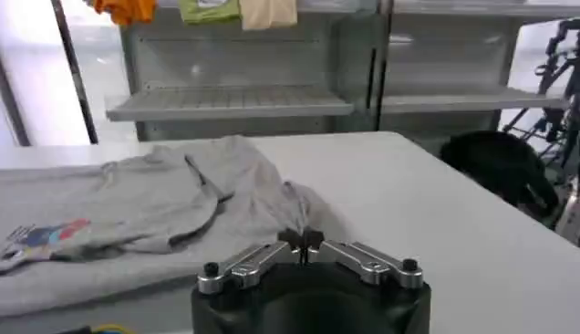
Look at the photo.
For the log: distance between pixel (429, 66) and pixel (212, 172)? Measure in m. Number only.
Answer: 1.49
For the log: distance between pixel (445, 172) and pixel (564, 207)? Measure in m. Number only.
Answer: 1.25
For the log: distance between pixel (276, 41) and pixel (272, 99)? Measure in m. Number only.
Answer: 0.34
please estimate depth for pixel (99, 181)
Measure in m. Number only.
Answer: 0.44
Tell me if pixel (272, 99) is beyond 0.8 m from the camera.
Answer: Yes
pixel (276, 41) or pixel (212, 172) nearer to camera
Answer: pixel (212, 172)
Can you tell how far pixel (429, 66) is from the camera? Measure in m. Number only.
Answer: 1.56
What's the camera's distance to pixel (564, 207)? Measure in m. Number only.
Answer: 1.28
